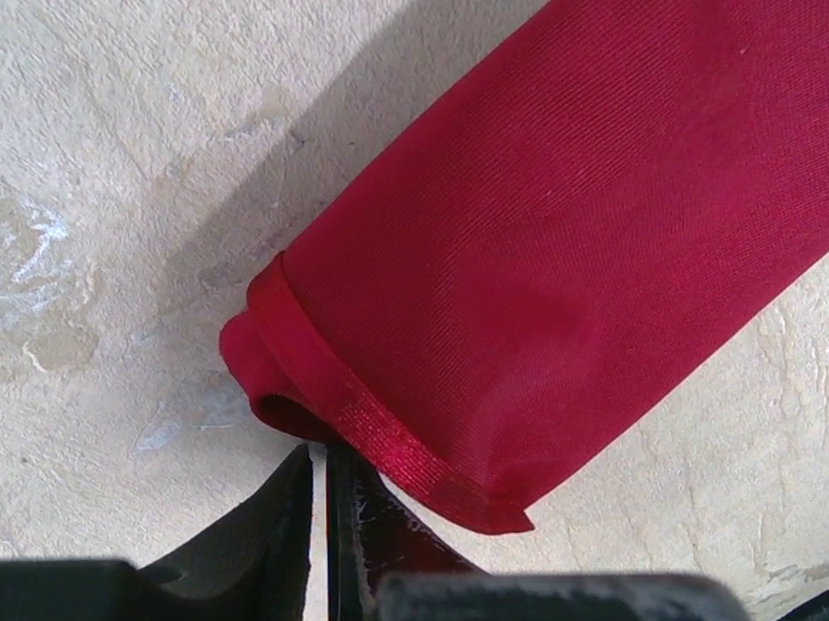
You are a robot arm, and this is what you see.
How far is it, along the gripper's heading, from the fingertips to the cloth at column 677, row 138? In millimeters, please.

That'd be 10mm.

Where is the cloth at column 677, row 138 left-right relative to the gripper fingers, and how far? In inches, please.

Just about 2.3in right.

